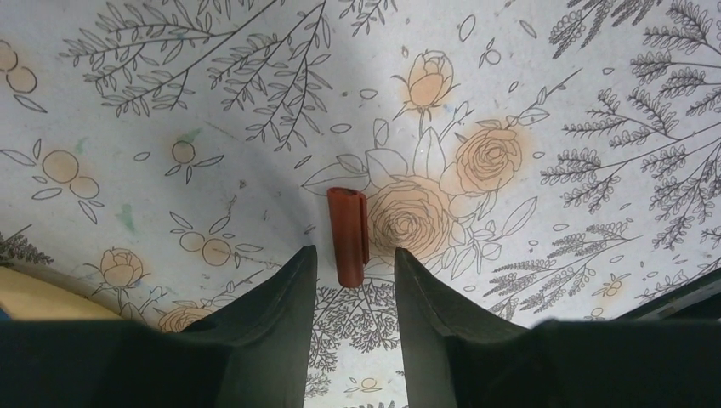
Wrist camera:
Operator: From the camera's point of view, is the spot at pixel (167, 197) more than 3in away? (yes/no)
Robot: yes
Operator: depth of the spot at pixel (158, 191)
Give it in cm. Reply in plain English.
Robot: From the viewpoint of this photo, the spot at pixel (158, 191) is 13.6cm away.
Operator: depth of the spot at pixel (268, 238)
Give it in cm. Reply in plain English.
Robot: The z-distance from the camera to the spot at pixel (268, 238) is 14.8cm.
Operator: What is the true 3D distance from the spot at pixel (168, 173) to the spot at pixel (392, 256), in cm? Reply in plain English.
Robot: The distance separating the spot at pixel (168, 173) and the spot at pixel (392, 256) is roughly 9.3cm.
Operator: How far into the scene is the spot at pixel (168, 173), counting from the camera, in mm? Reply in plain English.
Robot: The spot at pixel (168, 173) is at a depth of 133mm.
